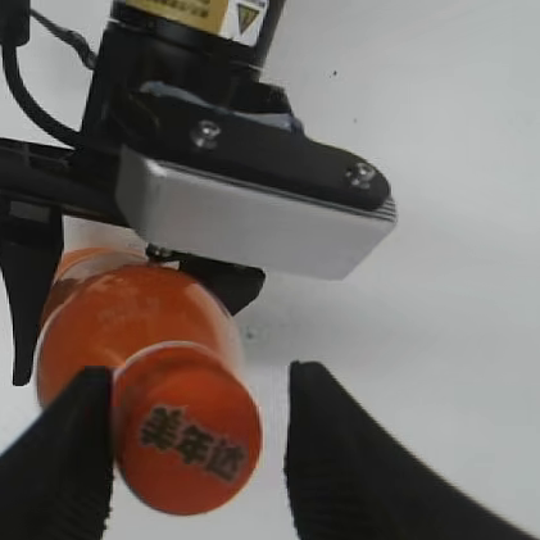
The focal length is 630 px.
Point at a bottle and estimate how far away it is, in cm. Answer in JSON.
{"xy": [123, 313], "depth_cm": 15.9}
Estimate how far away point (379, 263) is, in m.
0.39
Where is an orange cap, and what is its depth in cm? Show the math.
Position in the image: (186, 418)
Opposite edges: (183, 345), (191, 514)
Size in the image = sqrt((191 - 183)**2 + (514 - 345)**2) = 169 px
Actual size ~ 3.3 cm
Depth = focal length * actual size / size in the image = 630 * 3.3 / 169 = 12.3 cm
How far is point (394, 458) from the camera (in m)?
0.09
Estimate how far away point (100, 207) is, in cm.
21.7
